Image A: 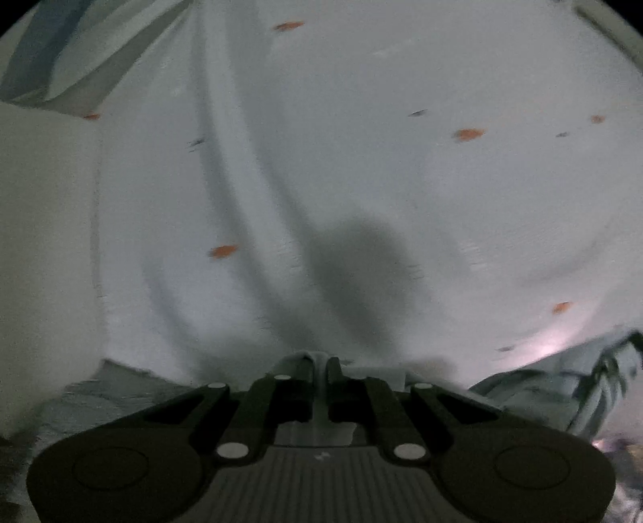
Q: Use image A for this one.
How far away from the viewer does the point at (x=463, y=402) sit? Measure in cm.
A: 8.1cm
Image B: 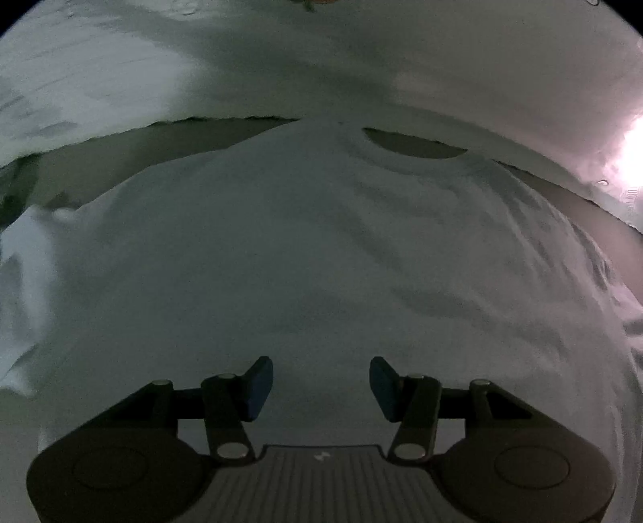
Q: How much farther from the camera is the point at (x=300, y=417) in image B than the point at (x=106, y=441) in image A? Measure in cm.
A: 9.2cm
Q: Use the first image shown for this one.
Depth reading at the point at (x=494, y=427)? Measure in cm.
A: 6.1cm
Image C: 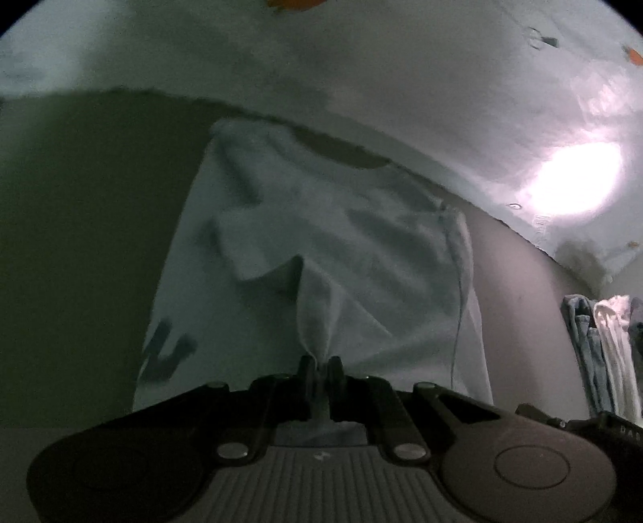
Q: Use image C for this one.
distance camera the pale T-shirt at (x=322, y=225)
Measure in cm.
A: 21.5cm
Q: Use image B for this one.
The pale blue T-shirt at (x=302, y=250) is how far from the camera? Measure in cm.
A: 19.0cm
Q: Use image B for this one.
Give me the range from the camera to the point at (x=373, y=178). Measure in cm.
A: 22.4cm
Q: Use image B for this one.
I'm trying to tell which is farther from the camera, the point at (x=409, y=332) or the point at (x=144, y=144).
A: the point at (x=144, y=144)
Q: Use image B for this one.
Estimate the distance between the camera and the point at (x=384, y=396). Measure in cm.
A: 10.5cm
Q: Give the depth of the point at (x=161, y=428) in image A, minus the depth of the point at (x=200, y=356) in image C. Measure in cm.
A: -9.0cm
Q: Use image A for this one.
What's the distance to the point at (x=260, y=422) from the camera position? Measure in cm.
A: 6.9cm
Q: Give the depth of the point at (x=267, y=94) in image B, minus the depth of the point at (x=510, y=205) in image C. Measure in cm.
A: -14.6cm
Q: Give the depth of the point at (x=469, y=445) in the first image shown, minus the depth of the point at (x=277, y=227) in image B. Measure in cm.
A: -13.9cm
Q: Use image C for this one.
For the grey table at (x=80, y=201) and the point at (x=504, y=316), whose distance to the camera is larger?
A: the point at (x=504, y=316)
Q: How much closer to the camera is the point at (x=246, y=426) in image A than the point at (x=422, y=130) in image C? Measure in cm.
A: 25.0cm
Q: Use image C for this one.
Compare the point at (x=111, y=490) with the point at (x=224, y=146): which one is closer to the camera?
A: the point at (x=111, y=490)
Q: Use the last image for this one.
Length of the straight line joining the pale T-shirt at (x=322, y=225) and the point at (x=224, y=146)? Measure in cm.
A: 12.6cm
